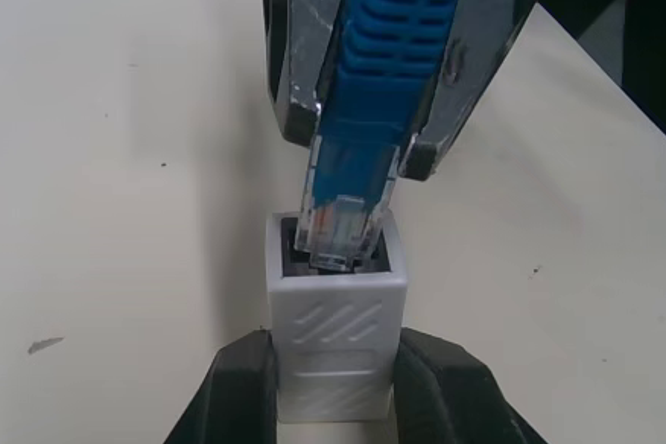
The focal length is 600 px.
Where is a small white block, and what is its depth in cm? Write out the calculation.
Pixel: (336, 323)
Edge pixels: (271, 318), (402, 317)
Size in the image = sqrt((402 - 271)^2 + (318 - 317)^2) = 131 px
True size ≈ 1.9 cm
Depth = focal length * true size / size in the image = 600 * 1.9 / 131 = 8.7 cm
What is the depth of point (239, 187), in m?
0.15
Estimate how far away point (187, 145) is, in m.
0.17
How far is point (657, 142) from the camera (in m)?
0.18
